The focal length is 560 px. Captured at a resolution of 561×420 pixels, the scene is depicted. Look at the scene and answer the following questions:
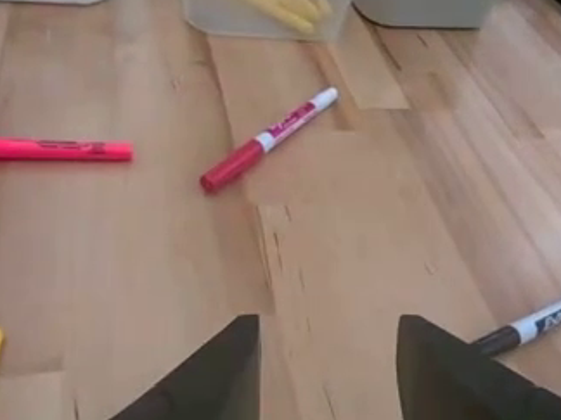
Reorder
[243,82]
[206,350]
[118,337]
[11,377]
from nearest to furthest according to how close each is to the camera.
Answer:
[206,350] → [11,377] → [118,337] → [243,82]

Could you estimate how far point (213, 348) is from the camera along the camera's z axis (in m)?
0.087

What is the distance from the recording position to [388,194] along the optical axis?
33.2 cm

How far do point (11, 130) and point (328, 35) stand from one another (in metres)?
0.246

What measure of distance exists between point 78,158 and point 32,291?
0.285 ft

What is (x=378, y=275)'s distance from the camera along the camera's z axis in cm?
28.6

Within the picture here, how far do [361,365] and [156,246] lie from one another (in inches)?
4.44

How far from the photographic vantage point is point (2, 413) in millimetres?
205

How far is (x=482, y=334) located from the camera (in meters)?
0.271

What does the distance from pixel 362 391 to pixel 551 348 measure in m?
0.104

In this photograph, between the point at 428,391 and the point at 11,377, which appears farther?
the point at 11,377

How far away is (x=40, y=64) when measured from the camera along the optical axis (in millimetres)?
364

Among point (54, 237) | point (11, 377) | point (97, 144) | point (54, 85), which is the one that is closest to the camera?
point (11, 377)

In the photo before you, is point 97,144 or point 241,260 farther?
point 97,144

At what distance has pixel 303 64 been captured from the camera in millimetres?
418

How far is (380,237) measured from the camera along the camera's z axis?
306 millimetres

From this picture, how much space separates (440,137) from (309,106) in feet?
0.305

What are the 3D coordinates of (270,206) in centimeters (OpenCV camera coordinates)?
(-0.5, -0.2, 30.8)

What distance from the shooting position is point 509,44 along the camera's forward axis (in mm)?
507

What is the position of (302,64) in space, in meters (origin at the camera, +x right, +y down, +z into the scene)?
(0.016, -0.106, 0.418)

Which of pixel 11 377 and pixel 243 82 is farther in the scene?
pixel 243 82

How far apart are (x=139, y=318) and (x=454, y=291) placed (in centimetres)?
15.7

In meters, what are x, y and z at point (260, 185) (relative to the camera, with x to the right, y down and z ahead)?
(-0.011, -0.013, 0.319)
